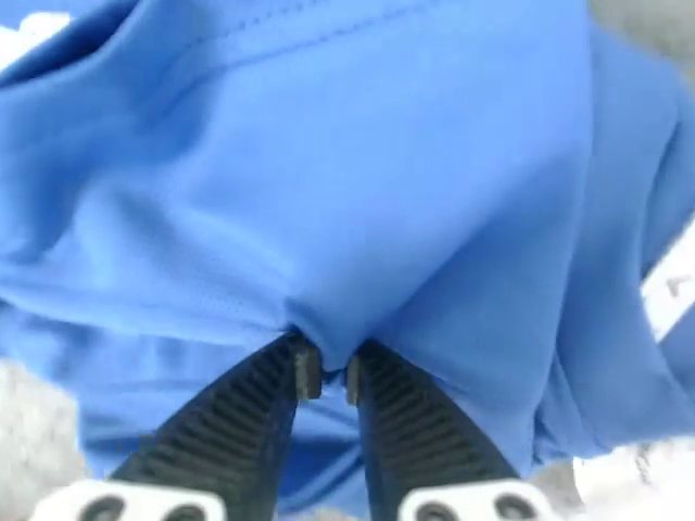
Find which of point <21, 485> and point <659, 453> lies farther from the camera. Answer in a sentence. I'd go with point <21, 485>.
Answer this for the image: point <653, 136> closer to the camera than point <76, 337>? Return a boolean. true
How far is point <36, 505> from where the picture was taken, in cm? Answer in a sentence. The camera is 20.2 cm from point <36, 505>.
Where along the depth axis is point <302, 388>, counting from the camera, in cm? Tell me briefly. Looks like 12.0 cm.
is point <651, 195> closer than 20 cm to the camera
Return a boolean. true
